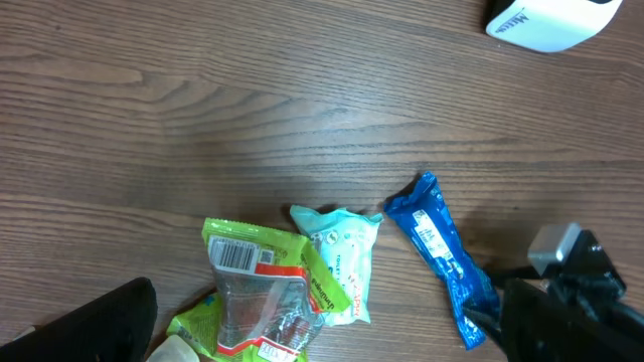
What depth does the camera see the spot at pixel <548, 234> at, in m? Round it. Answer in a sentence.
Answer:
I'd say 0.25 m.
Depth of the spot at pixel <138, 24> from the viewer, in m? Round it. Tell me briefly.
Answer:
0.28 m or so.
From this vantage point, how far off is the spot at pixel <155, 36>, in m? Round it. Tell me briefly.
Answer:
0.29 m from the camera.
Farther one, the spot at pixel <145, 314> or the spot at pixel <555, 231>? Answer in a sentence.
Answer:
That would be the spot at pixel <555, 231>.
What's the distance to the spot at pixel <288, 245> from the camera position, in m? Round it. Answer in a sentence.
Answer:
It's about 0.26 m away.
